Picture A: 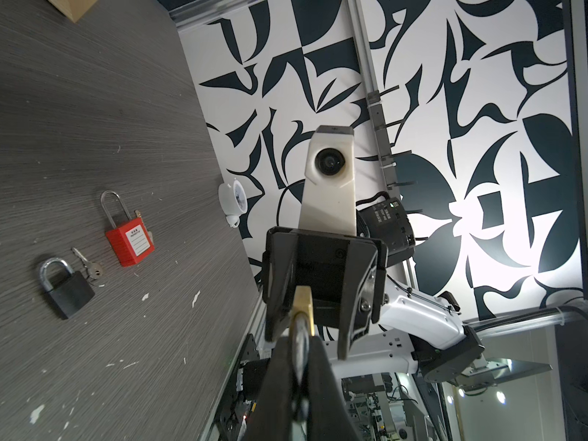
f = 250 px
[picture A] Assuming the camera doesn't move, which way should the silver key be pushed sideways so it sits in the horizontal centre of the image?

Right

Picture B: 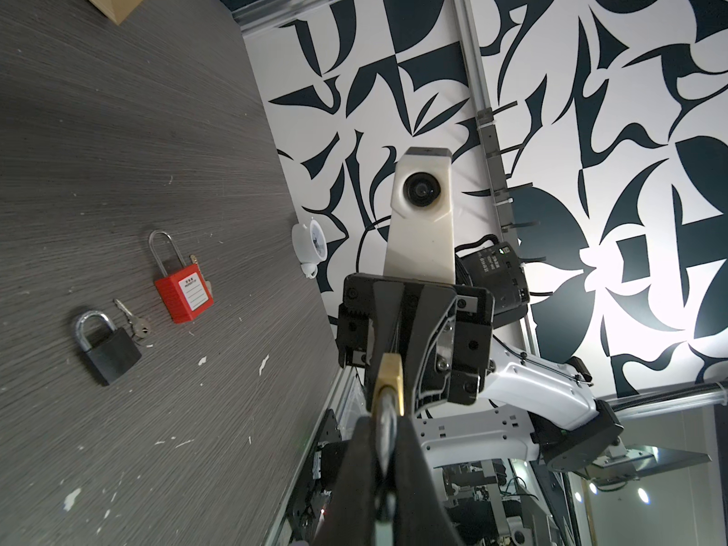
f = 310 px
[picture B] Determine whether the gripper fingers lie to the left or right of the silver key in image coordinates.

Right

